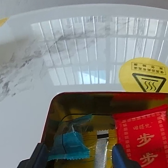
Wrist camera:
1. Is it the case that the blue-wrapped snack located at (70, 143) lies farther from the camera than the spot at pixel (158, 38)? Yes or no?
No
2. Can you tell if the red packet located at (147, 144) is closer to the camera than the yellow warning sticker located at (148, 79)? Yes or no?
Yes
3. How far apart, point to point, are the yellow warning sticker located at (148, 79) and the spot at pixel (7, 64)? I need it in millimeters.
266 mm
